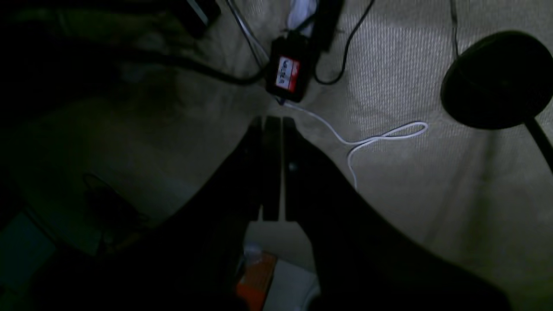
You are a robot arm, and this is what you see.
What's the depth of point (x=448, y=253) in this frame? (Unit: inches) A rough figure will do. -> Point (x=448, y=253) sits 34 inches from the camera.
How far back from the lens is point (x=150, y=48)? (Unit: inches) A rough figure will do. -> Seen from the camera, point (x=150, y=48) lies at a depth of 28 inches.
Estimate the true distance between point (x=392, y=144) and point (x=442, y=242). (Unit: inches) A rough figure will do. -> A straight line from point (x=392, y=144) to point (x=442, y=242) would be 18 inches long.
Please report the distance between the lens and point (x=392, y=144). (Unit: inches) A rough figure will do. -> From where the picture was taken, point (x=392, y=144) is about 27 inches away.
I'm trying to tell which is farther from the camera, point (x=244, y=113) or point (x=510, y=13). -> Checking point (x=244, y=113) against point (x=510, y=13), the farther from the camera turns out to be point (x=244, y=113).
